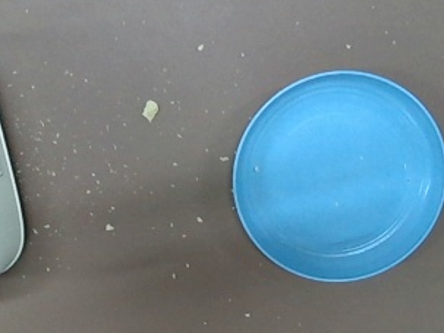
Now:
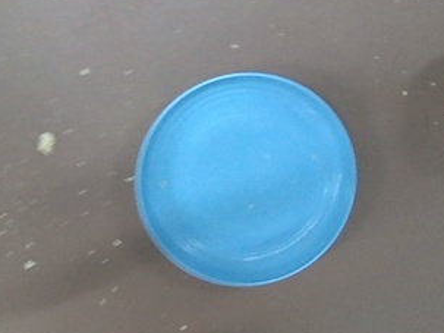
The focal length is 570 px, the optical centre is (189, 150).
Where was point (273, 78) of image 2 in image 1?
[383, 81]
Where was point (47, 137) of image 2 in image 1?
[151, 105]
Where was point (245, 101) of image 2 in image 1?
[350, 101]
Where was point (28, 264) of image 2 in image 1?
[107, 227]
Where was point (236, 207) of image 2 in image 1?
[322, 203]
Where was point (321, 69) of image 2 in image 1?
[426, 82]
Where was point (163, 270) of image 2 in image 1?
[238, 254]
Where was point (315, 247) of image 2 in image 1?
[394, 254]
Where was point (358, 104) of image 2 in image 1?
out of view
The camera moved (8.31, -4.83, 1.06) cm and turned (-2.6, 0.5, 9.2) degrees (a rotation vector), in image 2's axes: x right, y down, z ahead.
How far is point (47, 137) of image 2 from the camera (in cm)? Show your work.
Same point in image 1: (151, 105)
Lens distortion: small
Corrected for the turn = (151, 105) rotated by (2.6, -0.5, -9.2) degrees = (137, 86)
Disparity in x = 137 - 47 = 90 px
Pixels from centre = 137 - 189 = -52 px
Depth = (focal length * move right - pixels from centre * move ahead) / disparity = (570 * 8.31 - (-52) * 1.06) / 90 = (4736.7 - (-55.12)) / 90 = 4791.82 / 90 = 53.2 cm
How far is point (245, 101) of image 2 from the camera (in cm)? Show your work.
Same point in image 1: (350, 101)
Lens distortion: small
Corrected for the turn = (350, 101) rotated by (2.6, -0.5, -9.2) degrees = (334, 50)
Disparity in x = 334 - 245 = 89 px
Pixels from centre = 334 - 189 = 145 px
Depth = (focal length * move right - pixels from centre * move ahead) / disparity = (570 * 8.31 - 145 * 1.06) / 89 = (4736.7 - 153.7) / 89 = 4583 / 89 = 51.5 cm
